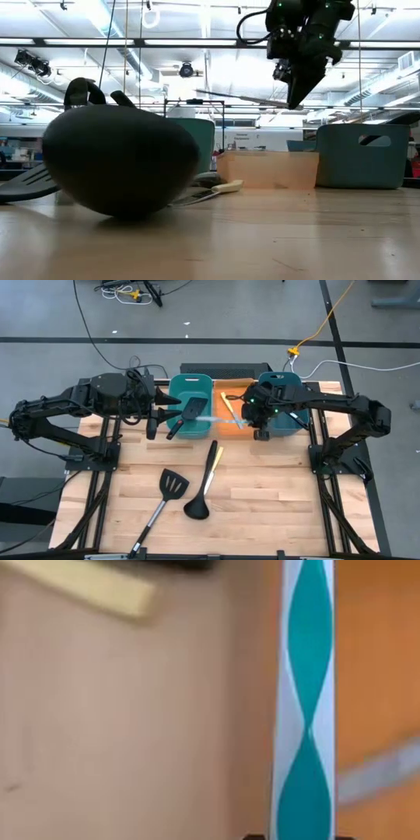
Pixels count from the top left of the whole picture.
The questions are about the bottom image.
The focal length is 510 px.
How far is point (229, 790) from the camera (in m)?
0.255
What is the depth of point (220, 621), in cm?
25.5
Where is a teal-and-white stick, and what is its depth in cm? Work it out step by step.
Pixel: (304, 721)
Edges: (276, 732), (334, 735)
Apparent span = √((334 - 276)² + (735 - 732)²) = 58 px
Real span ≈ 1.1 cm
Depth = focal length · real span / apparent span = 510 · 1.1 / 58 = 9.7 cm
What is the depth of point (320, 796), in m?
0.097
